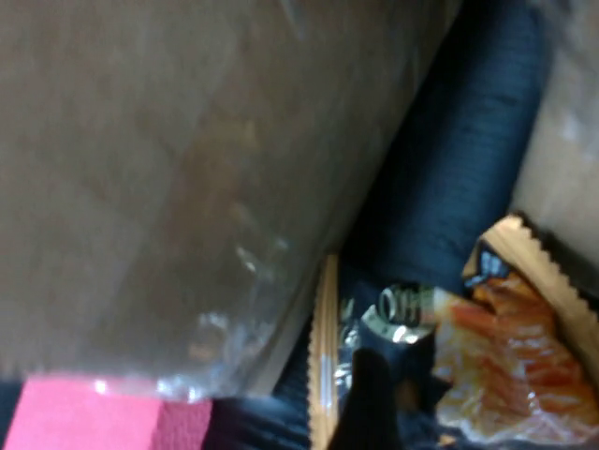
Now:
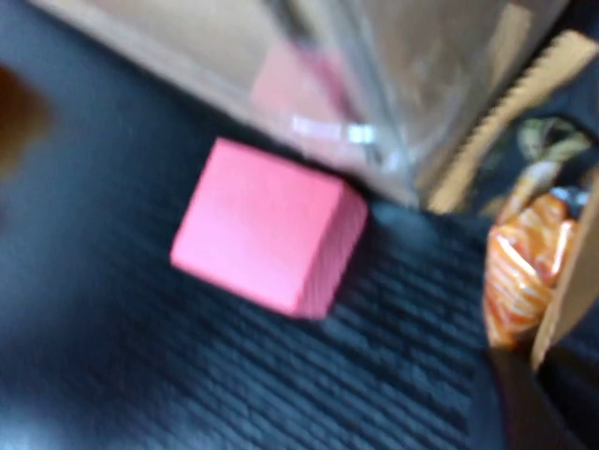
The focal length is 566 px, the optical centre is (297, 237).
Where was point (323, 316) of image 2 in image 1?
out of view
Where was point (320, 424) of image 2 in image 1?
out of view
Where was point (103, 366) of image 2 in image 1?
out of view
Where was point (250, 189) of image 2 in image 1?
[79, 406]
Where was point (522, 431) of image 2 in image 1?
on the gripper
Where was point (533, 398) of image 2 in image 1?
on the gripper
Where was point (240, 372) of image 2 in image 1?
out of view
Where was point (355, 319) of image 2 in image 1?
out of view
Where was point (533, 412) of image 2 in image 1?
on the gripper
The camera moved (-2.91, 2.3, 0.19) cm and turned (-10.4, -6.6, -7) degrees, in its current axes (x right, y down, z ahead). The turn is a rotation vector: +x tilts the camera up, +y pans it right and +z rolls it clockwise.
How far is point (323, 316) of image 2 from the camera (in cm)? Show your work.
In image 1: out of view, so can't triangulate
Depth ≈ 18.0 cm
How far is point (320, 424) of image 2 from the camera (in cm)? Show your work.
In image 1: out of view, so can't triangulate
Depth ≈ 17.6 cm
